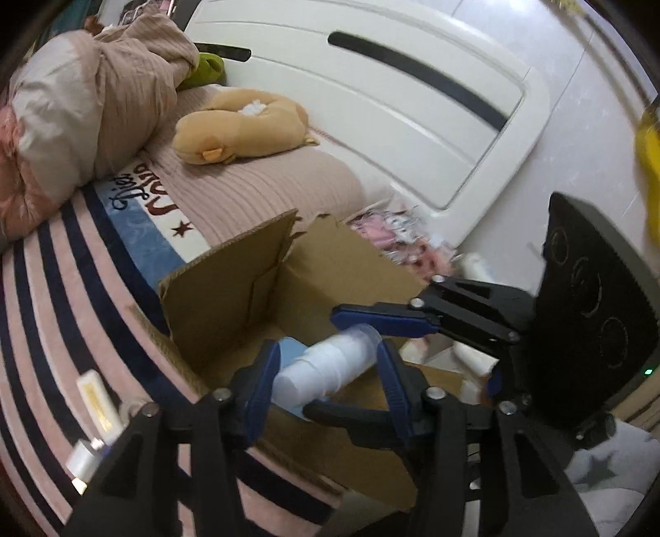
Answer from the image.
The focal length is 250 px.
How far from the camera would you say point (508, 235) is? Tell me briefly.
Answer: Looks like 23.2 inches.
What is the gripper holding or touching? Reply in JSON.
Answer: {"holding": "white cylindrical object"}
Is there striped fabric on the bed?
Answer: Yes, there is striped fabric on the bed.
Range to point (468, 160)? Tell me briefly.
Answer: 19.5 inches from the camera.
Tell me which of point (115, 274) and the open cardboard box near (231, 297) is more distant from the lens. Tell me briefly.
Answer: Looks like point (115, 274).
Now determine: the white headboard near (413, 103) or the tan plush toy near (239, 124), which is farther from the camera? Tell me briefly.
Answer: It's the white headboard.
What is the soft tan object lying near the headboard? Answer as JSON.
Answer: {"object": "plush toy"}
